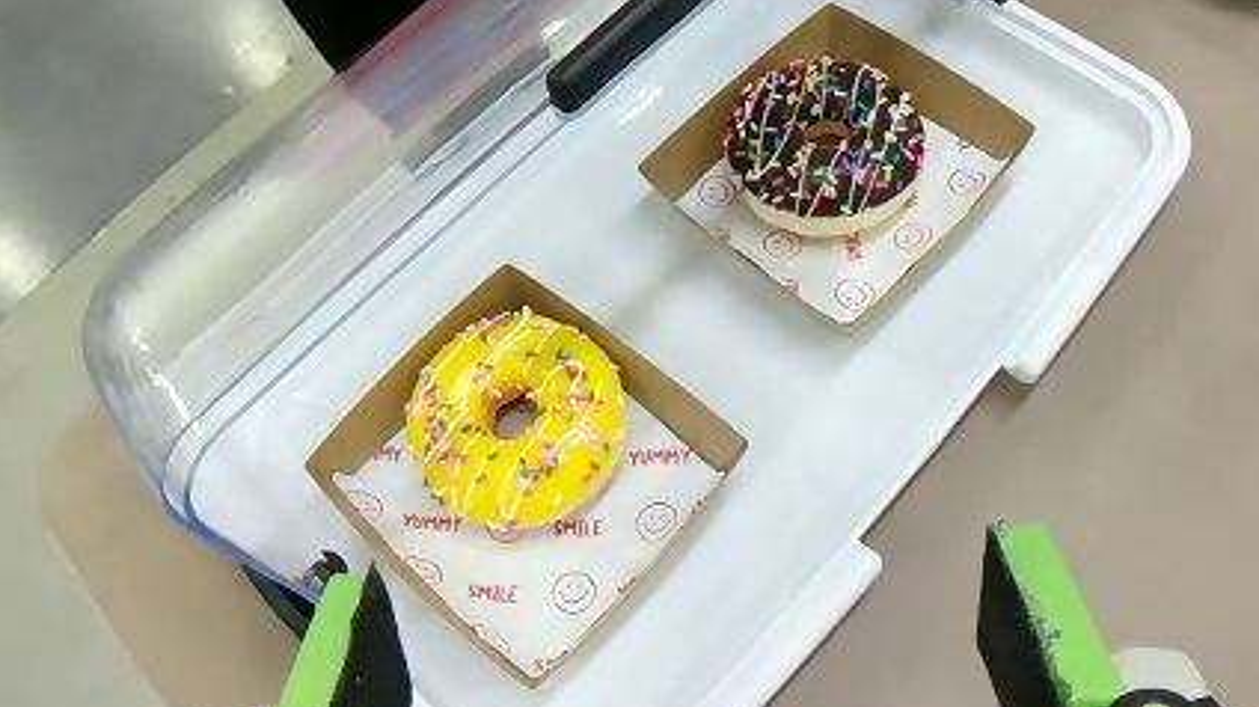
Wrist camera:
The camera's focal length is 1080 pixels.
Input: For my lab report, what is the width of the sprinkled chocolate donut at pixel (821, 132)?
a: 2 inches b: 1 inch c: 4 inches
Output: c
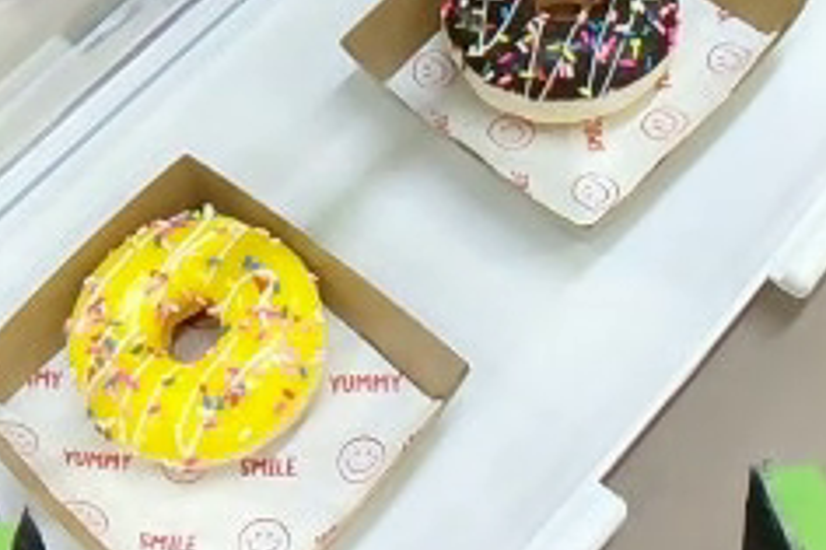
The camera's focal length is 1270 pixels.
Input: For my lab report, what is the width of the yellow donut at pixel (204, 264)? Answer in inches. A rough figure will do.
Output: 4 inches
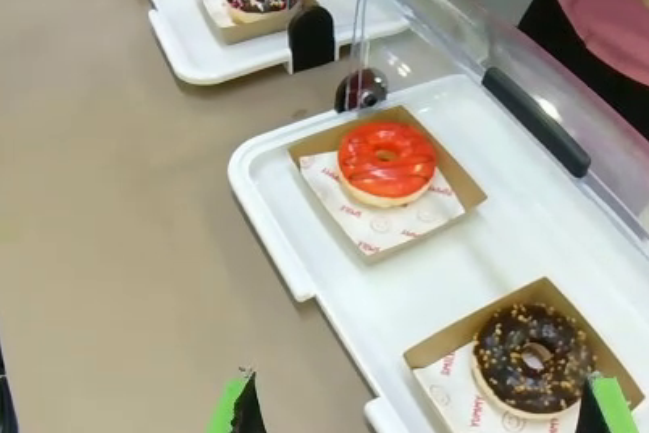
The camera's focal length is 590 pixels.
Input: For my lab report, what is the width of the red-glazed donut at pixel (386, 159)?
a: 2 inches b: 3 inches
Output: b
